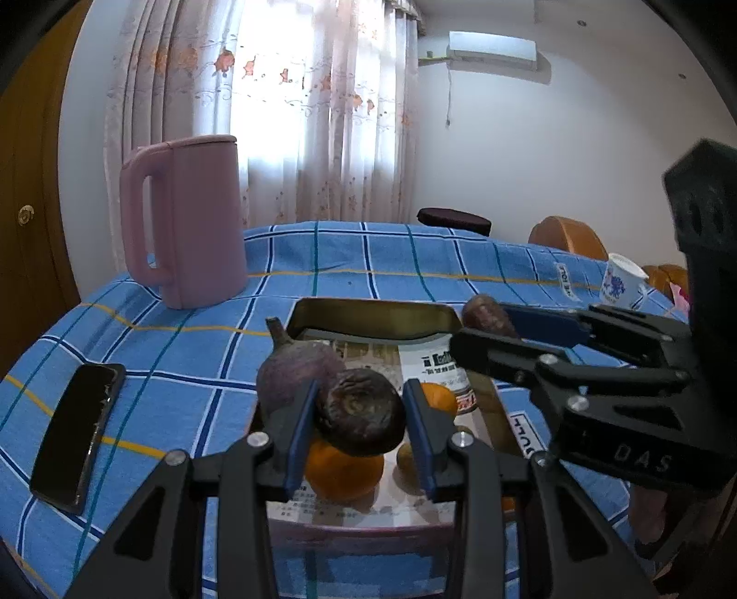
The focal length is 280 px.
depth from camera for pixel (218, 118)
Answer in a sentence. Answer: Pixel (218, 118) appears at a camera distance of 72.8 centimetres.
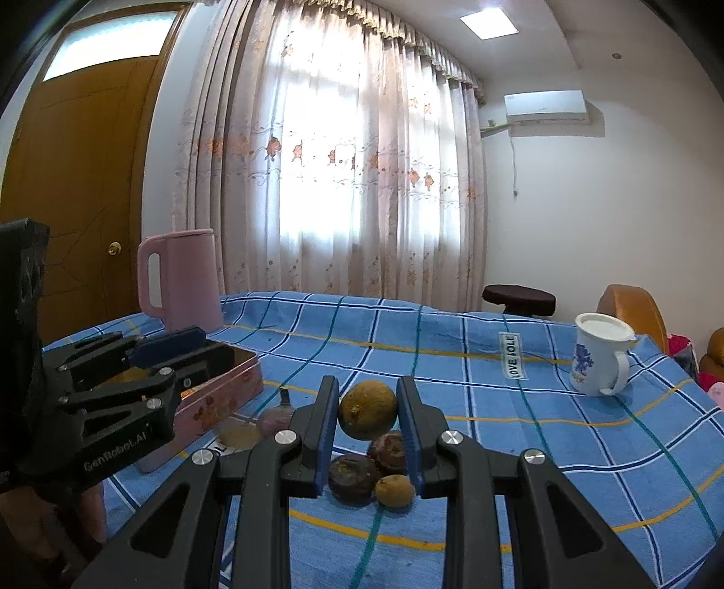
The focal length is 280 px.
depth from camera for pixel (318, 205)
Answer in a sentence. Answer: Pixel (318, 205) appears at a camera distance of 133.2 centimetres.
